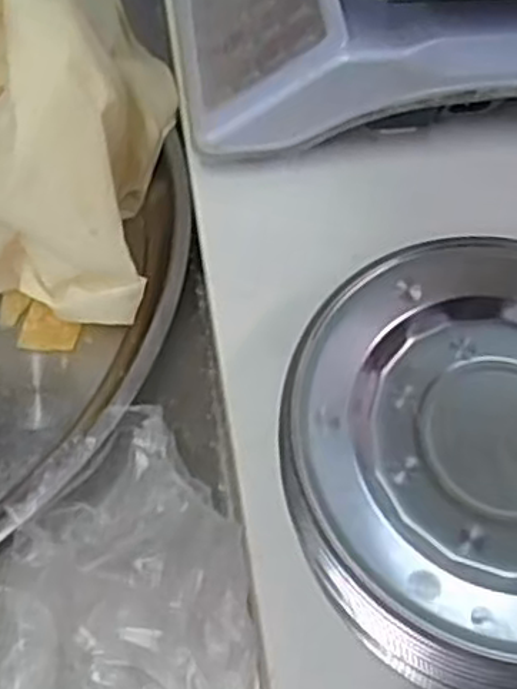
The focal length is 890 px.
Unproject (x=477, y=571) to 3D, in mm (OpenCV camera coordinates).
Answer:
(94, 96, 392)

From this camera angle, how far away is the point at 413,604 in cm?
37.8

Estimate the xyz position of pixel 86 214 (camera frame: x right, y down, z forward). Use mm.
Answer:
(-99, -76, 512)

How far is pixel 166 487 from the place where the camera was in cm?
51.1

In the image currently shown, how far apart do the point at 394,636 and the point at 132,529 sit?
18.4 cm

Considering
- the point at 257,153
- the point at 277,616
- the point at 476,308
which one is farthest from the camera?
the point at 257,153

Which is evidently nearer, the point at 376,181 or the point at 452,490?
the point at 452,490

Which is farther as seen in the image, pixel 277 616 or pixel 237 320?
pixel 237 320

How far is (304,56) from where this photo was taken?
0.465 metres

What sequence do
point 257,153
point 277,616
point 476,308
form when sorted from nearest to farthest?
point 277,616 < point 476,308 < point 257,153

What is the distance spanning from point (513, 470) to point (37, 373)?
0.982ft

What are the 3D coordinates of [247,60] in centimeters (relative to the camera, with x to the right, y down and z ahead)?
(-0.6, -16.3, 49.5)

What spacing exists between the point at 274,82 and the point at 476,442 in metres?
0.218

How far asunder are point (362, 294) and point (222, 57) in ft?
0.570

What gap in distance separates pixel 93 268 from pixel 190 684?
9.16 inches

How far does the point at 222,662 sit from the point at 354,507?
0.139m

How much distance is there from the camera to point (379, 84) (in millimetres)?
468

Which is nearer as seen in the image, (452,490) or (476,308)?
(452,490)

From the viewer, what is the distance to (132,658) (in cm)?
47.0

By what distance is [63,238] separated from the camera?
51.0 centimetres

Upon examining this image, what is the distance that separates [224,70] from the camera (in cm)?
50.2

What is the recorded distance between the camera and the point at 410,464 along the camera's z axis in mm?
419

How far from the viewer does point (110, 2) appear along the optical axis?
679 mm
